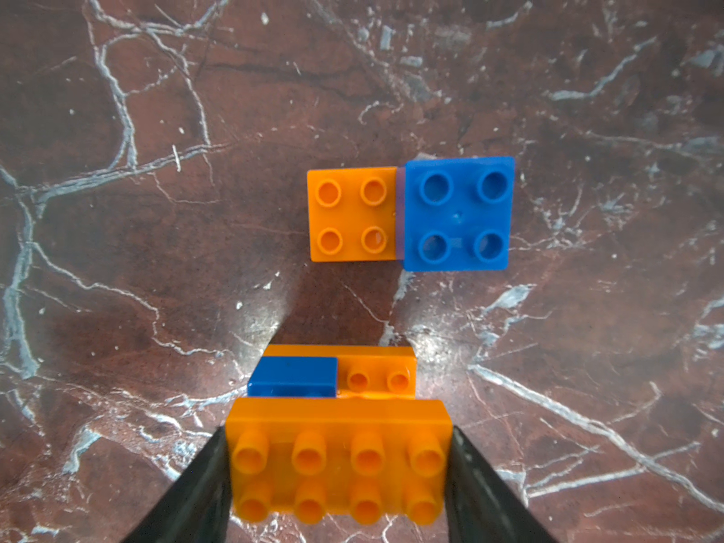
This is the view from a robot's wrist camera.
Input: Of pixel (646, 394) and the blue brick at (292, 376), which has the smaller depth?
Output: the blue brick at (292, 376)
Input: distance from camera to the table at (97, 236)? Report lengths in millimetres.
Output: 119 mm
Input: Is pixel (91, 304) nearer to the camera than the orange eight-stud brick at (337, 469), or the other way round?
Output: the orange eight-stud brick at (337, 469)
